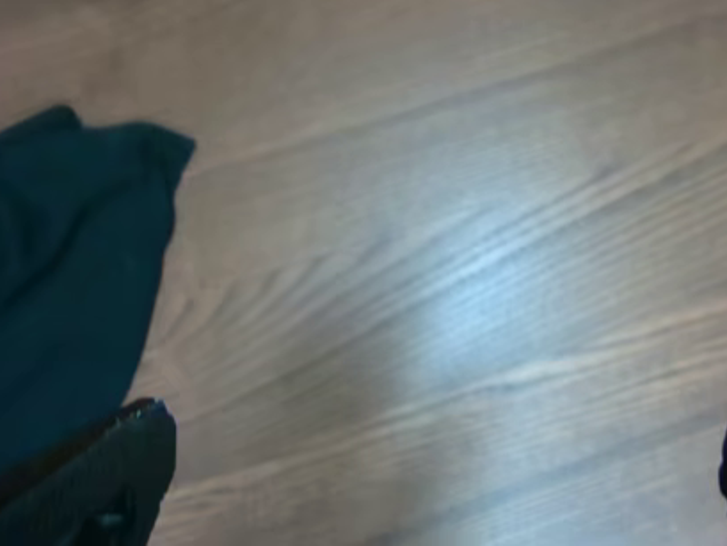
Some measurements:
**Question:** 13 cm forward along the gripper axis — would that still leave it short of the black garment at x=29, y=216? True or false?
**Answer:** True.

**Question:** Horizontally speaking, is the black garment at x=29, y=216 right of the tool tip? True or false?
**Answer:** False.

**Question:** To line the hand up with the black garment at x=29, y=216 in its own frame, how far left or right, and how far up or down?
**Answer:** Left by 29.4 cm, down by 9.7 cm.

